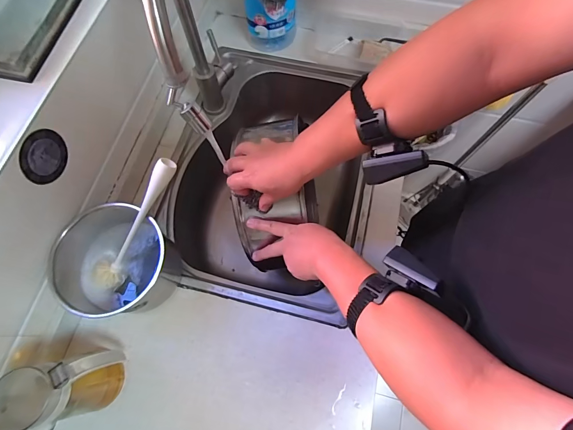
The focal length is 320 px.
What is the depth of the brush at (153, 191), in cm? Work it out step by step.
Edges: (167, 158), (103, 286)
Physical size parallel to the image plane ≈ 22.6 cm
Apparent size = √((167 - 103)² + (286 - 158)²) = 143 px
Depth = focal length · physical size / apparent size = 320 · 22.6 / 143 = 50.6 cm
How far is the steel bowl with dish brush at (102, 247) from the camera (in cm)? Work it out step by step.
Edges: (49, 262), (181, 262)
Physical size parallel to the image plane ≈ 22.7 cm
Apparent size = 181 - 49 = 132 px
Depth = focal length · physical size / apparent size = 320 · 22.7 / 132 = 55.0 cm
